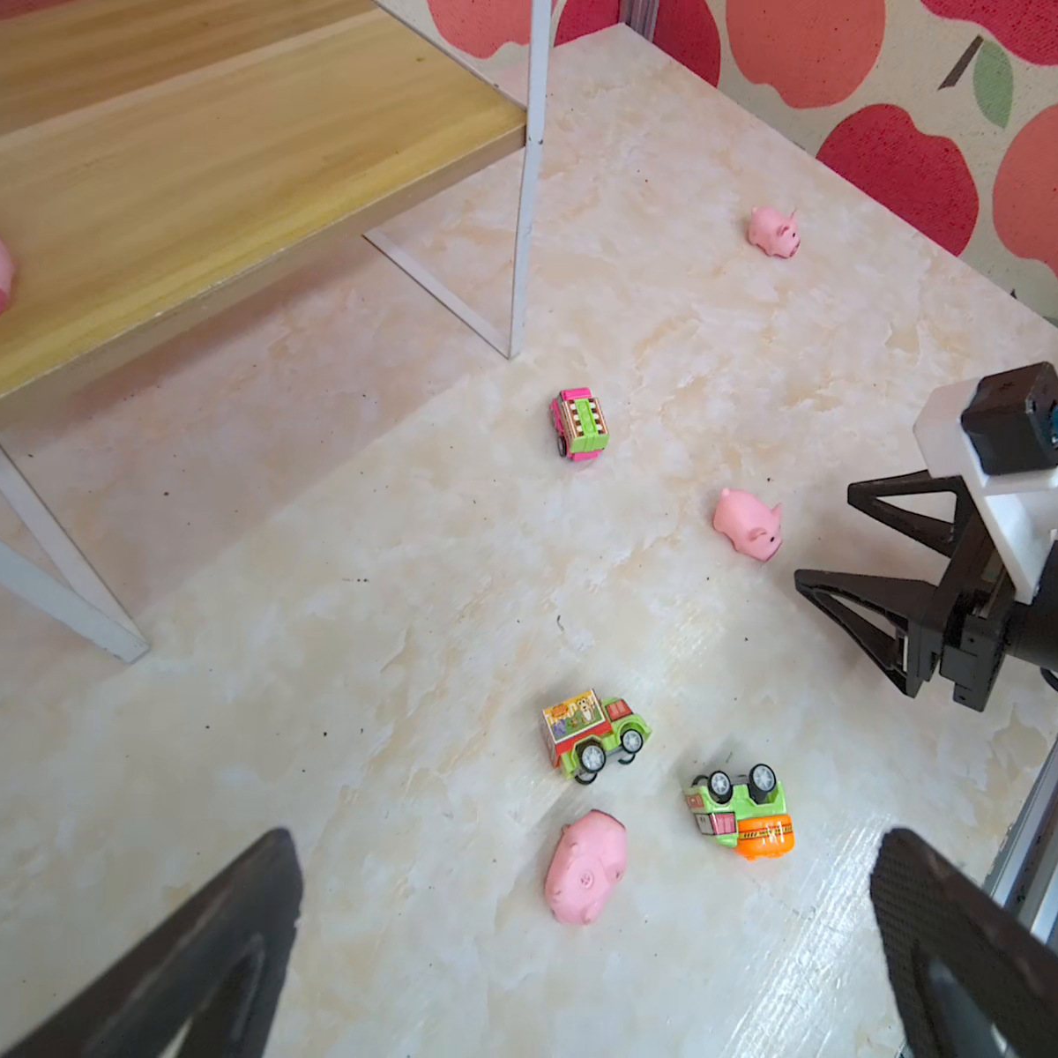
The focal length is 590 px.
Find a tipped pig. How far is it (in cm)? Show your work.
Pixel: (586, 871)
Edges: (553, 855), (618, 882)
Apparent span = √((618 − 553)² + (882 − 855)²) = 70 px
Actual span ≈ 3.2 cm
Depth = focal length × actual span ÷ apparent span = 590 × 3.2 ÷ 70 = 27.0 cm
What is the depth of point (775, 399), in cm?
45.4
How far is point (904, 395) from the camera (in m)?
0.473
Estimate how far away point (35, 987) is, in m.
0.248
